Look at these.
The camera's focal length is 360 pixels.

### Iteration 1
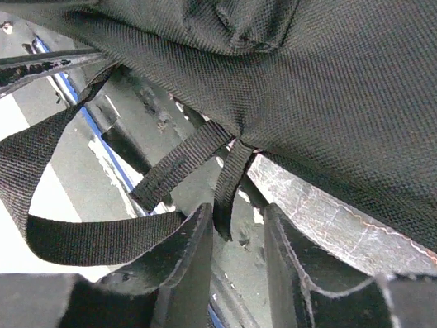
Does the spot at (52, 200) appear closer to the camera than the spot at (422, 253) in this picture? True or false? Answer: false
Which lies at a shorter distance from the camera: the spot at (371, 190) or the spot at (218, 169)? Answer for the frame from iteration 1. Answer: spot at (371, 190)

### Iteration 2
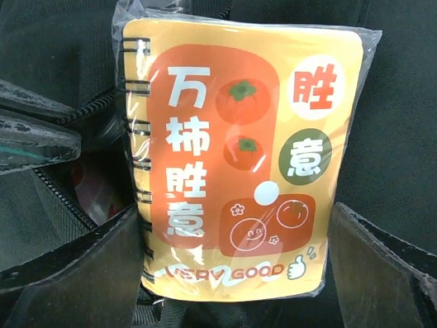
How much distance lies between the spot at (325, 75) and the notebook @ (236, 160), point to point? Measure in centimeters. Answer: 4.1
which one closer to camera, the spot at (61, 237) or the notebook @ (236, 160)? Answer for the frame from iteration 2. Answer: notebook @ (236, 160)
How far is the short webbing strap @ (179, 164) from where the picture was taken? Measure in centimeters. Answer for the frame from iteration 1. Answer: 15.8
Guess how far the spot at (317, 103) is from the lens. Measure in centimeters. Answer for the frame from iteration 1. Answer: 13.6
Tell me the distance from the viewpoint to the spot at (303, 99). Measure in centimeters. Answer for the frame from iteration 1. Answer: 13.9
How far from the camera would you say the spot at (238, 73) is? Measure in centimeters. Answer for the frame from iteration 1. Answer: 15.4
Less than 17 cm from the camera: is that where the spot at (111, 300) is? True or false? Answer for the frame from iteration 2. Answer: true
